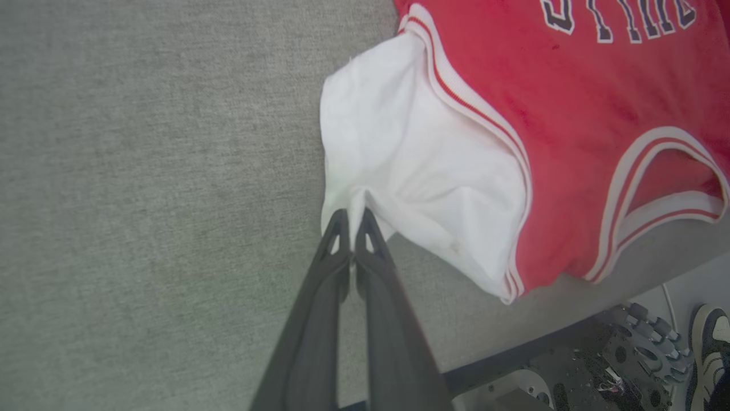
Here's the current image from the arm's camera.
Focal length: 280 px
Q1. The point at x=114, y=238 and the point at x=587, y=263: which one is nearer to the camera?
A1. point at x=114, y=238

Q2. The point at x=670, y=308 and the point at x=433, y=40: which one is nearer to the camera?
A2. point at x=433, y=40

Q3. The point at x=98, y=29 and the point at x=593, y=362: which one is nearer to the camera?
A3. point at x=98, y=29

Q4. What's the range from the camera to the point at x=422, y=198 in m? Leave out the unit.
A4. 0.136

